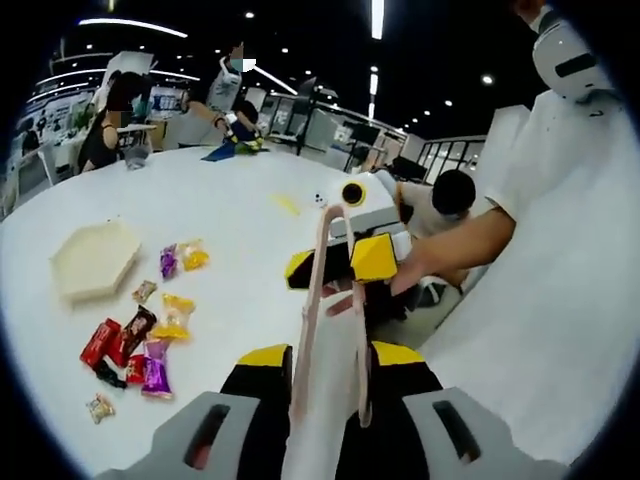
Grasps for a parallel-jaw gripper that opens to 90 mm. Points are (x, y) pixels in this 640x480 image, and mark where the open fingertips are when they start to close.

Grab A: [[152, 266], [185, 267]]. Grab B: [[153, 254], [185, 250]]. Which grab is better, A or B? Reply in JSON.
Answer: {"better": "A", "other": "blocked"}

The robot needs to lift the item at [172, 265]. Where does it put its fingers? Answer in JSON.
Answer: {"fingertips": [[156, 263], [181, 261]]}

